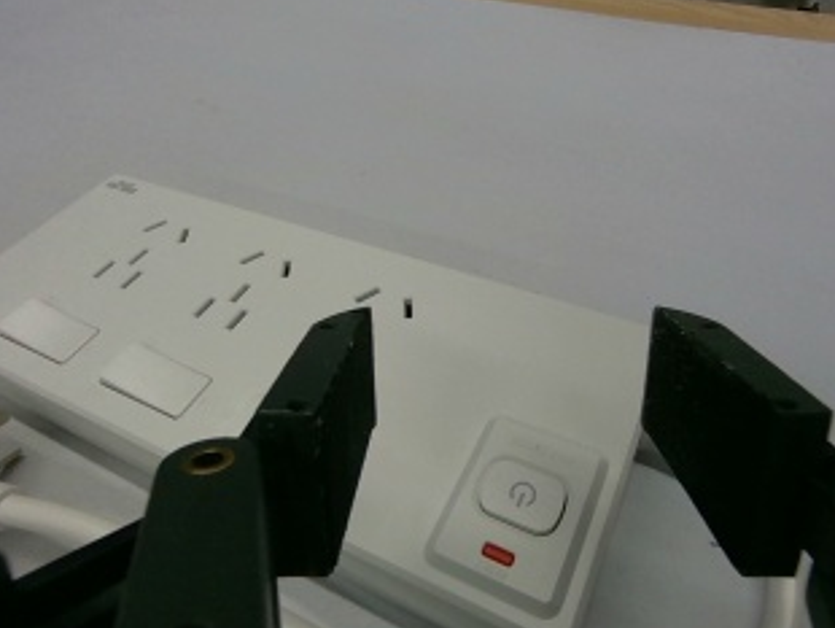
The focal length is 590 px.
true width of the power button located at (521, 494) (millimetres) = 18
the power button located at (521, 494) z-depth (millimetres) = 126
